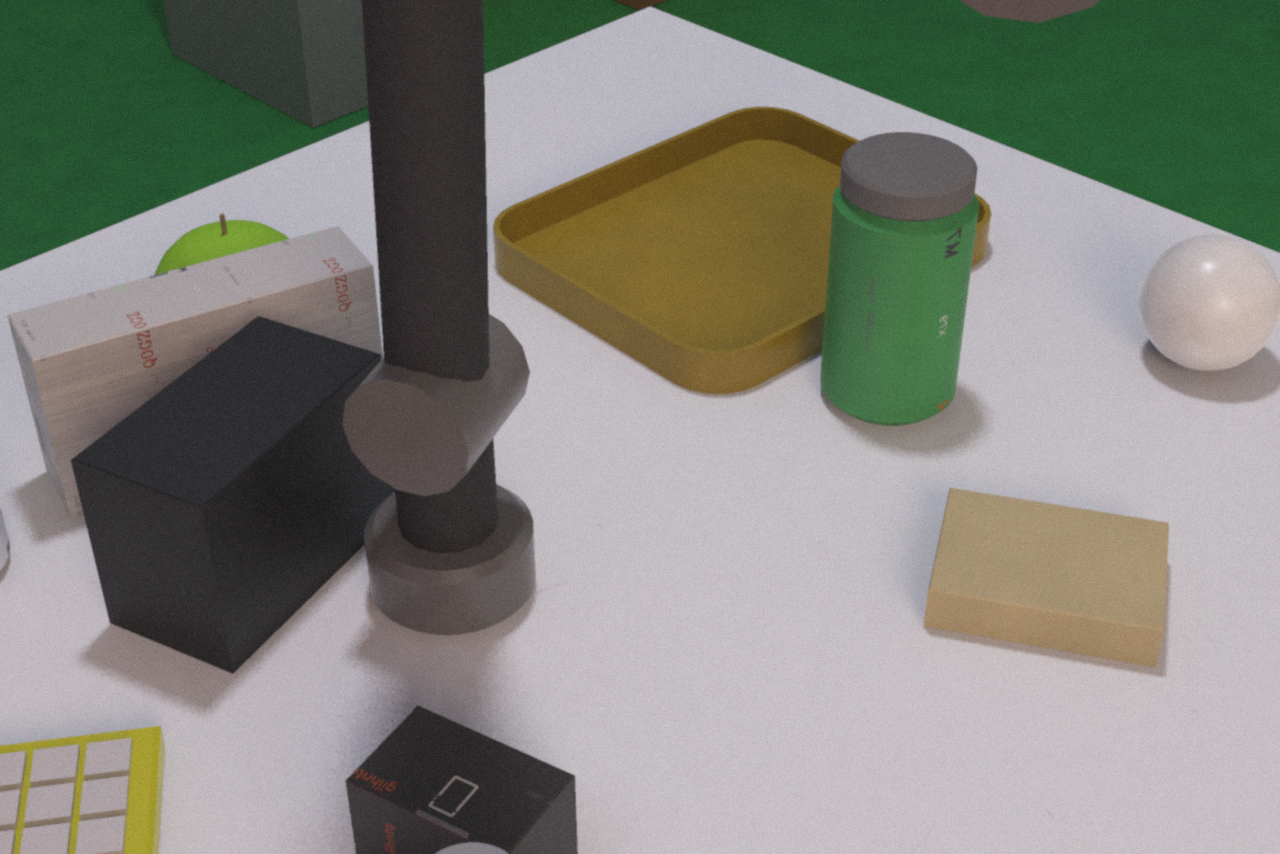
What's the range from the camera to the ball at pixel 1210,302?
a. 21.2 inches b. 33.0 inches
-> b
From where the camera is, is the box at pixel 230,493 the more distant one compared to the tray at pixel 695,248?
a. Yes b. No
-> b
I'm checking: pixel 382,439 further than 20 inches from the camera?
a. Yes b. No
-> a
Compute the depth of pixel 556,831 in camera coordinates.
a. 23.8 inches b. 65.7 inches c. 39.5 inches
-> a
